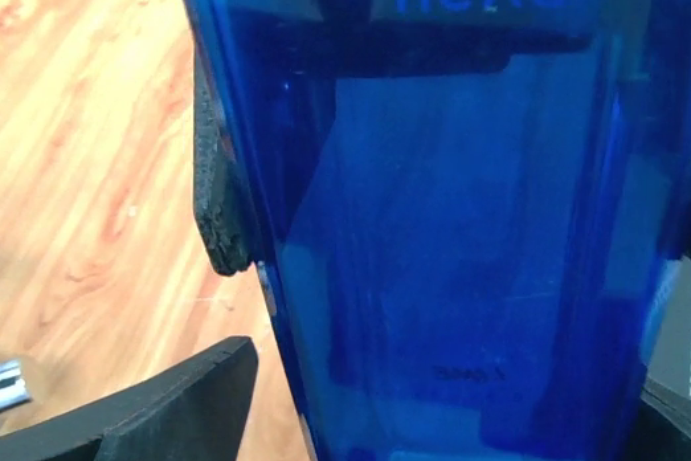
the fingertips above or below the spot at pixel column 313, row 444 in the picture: above
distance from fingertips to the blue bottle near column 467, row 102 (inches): 4
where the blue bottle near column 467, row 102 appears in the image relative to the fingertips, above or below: above
